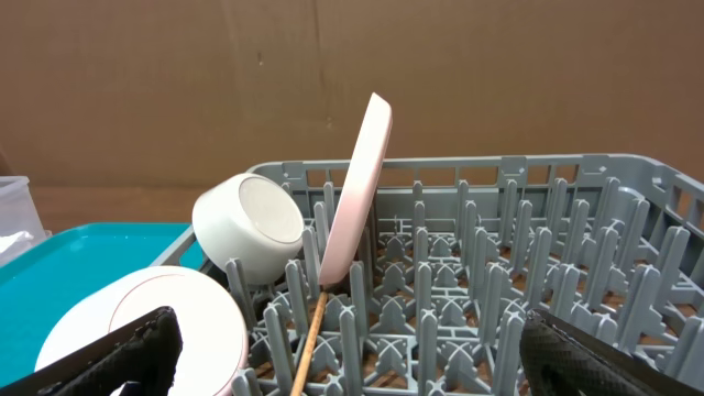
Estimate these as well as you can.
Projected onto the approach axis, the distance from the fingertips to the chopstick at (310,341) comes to 146 millimeters.
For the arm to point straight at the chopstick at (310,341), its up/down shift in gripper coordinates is 160 millimeters down.
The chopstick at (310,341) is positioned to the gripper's left.
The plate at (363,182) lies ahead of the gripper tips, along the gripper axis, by 170 millimeters.
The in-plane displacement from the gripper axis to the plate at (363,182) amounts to 10 millimeters right and 28 millimeters down.
